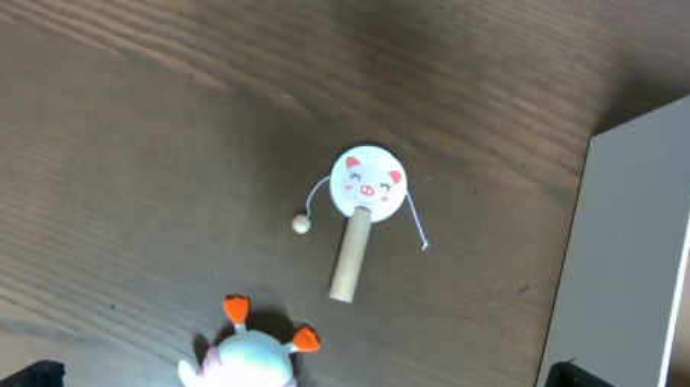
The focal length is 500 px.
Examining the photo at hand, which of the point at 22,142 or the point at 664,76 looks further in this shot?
the point at 664,76

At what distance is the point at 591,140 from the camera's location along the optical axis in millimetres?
361

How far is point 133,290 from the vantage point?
0.301 meters

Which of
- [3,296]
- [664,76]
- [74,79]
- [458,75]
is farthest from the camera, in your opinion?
[664,76]

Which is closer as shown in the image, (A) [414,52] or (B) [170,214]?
(B) [170,214]

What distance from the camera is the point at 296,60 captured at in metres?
0.343

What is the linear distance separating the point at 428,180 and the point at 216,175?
0.466 ft

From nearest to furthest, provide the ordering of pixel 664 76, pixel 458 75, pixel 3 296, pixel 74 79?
1. pixel 3 296
2. pixel 74 79
3. pixel 458 75
4. pixel 664 76

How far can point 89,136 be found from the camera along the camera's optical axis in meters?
0.313

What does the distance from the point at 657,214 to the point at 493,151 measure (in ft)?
0.353

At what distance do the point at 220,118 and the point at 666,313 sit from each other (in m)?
0.271

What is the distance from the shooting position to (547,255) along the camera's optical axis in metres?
0.347

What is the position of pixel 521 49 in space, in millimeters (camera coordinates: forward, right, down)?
(370, 124, -102)

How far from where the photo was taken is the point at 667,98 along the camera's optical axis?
1.249 feet

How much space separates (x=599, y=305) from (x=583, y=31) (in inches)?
7.96

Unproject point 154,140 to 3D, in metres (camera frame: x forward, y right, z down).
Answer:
(0.319, -0.126, -0.035)

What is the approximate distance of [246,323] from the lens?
30.8 centimetres

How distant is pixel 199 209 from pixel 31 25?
17.1 cm

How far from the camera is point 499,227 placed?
345 mm

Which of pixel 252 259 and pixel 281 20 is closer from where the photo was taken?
pixel 252 259

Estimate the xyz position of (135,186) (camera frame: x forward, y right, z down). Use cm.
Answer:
(31.2, -13.7, -0.5)

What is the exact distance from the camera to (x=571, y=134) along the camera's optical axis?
364 mm

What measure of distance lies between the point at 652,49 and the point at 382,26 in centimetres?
19.9
